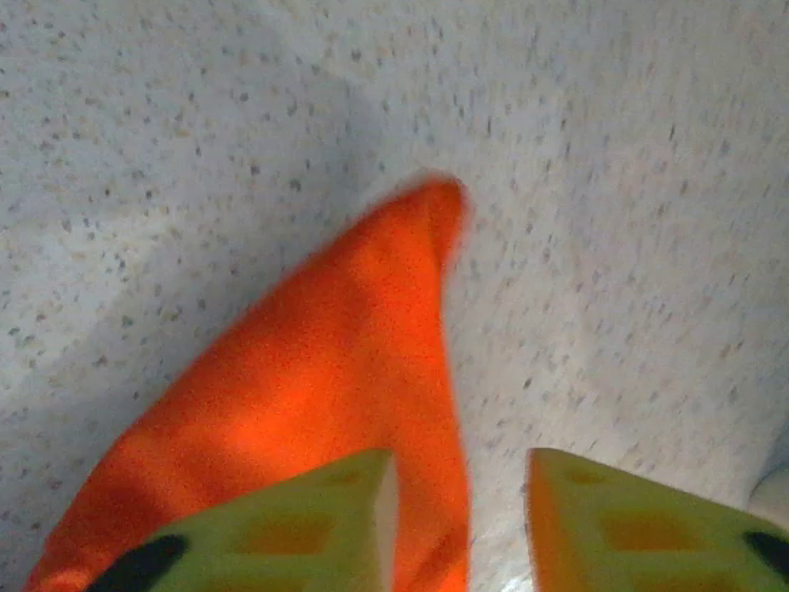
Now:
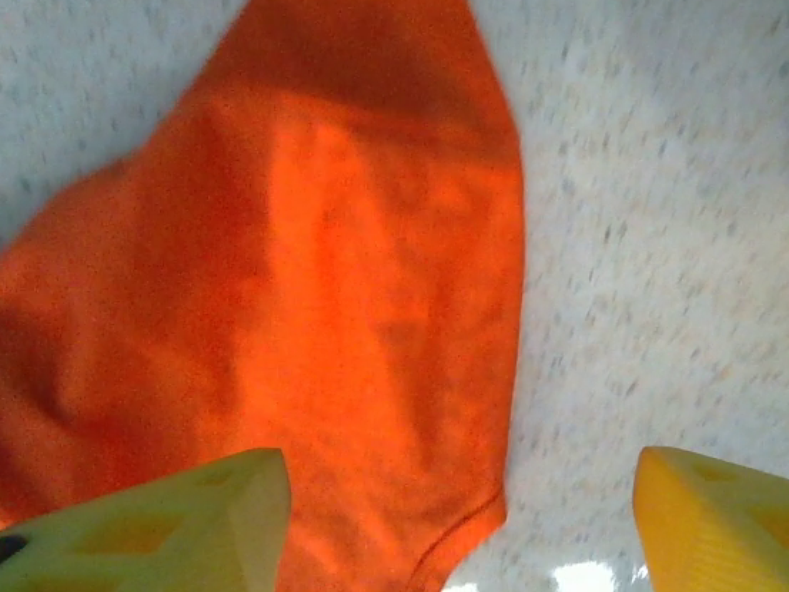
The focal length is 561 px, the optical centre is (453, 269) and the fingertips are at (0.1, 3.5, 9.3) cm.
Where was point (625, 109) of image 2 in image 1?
[586, 441]
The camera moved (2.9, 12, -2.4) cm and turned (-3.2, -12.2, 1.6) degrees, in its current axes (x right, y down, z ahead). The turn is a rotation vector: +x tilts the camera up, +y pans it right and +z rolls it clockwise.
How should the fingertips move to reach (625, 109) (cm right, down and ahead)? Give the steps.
Same point in image 1: (586, 441)
Lens distortion: small
Corrected for the turn = (586, 441) rotated by (3.2, 12.2, -1.6) degrees = (722, 413)
Shift in y = 413 - 109 = 304 px
Pixels from centre = 413 - 269 = 144 px
Depth = (focal length * move down - pixels from centre * move ahead) / shift = (561 * 12 - 144 * (-2.4)) / 304 = (6732 - (-345.6)) / 304 = 7077.6 / 304 = 23.3 cm
Right of the camera = (x - centre x) * depth / focal length = (625 - 453) * 23.3 / 561 = 7.1 cm
Down from the camera = (y - centre y) * depth / focal length = (109 - 269) * 23.3 / 561 = -6.6 cm
From the fingertips = (right, down, depth) - fingertips = (7.1, -6.6, 23.3) - (0.1, 3.5, 9.3) = (7.0, -10.1, 14.0) cm
Is that point where the fingertips would close? no
